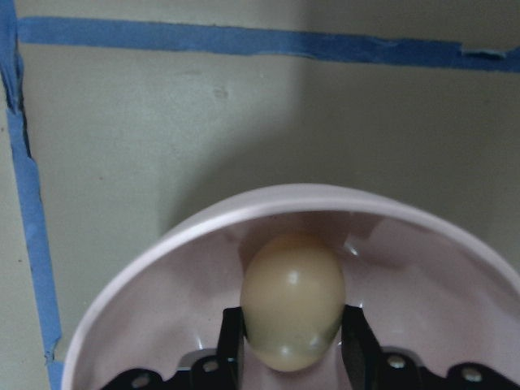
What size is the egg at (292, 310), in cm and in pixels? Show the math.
Actual size: about 5.3 cm
Endpoints: (292, 233), (292, 370)
Apparent size = 370 - 233 = 137 px
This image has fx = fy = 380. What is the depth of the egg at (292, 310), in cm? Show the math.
Distance from the camera = focal length * actual size / apparent size = 380 * 5.3 / 137 = 14.7 cm
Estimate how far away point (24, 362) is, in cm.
19.2
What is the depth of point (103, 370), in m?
0.132
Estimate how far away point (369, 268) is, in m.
0.164
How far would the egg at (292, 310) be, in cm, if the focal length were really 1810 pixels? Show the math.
Distance from the camera = focal length * actual size / apparent size = 1810 * 5.3 / 137 = 70.0 cm
